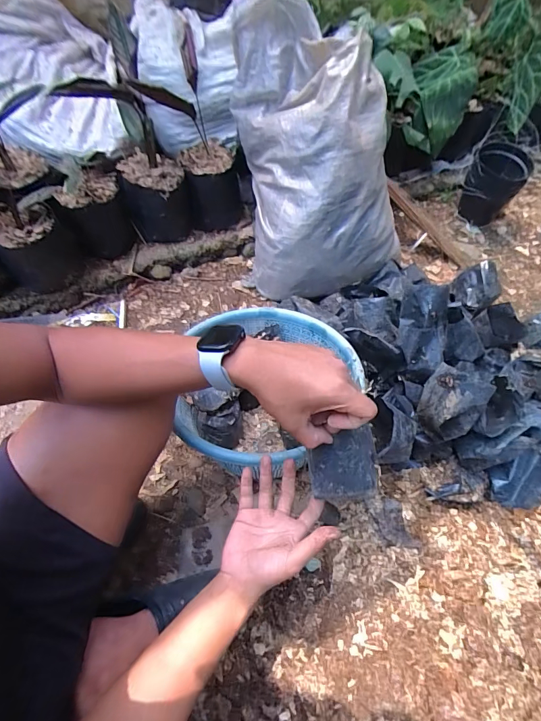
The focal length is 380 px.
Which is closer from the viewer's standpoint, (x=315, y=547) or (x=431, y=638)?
(x=315, y=547)

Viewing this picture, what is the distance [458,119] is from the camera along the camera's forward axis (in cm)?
118.4

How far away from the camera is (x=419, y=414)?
0.681 meters

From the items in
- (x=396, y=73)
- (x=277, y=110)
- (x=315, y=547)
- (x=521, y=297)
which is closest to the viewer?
(x=315, y=547)

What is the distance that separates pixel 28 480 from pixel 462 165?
159.2 cm

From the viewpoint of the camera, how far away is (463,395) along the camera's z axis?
605 mm

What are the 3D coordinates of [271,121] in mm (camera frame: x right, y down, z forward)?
(3, -511, 833)

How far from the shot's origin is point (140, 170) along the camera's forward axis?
0.943 meters

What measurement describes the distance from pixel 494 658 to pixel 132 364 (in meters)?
0.521

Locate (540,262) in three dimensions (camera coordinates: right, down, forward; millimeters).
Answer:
(880, -317, 1213)

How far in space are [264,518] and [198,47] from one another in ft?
3.603

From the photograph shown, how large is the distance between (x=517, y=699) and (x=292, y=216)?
0.860 metres

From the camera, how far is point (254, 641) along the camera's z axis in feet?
1.834

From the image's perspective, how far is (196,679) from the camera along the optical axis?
36.4 centimetres

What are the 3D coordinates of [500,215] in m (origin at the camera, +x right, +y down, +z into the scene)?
(0.821, -0.512, 1.338)

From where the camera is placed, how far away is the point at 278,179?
0.862m

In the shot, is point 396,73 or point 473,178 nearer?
point 396,73

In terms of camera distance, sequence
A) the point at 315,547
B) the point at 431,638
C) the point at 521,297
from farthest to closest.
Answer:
1. the point at 521,297
2. the point at 431,638
3. the point at 315,547

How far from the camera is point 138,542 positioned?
26.48 inches

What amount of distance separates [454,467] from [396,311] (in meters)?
0.357

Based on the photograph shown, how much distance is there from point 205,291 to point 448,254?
787mm

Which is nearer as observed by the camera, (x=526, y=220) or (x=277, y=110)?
(x=277, y=110)

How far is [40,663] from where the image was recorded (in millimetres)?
409
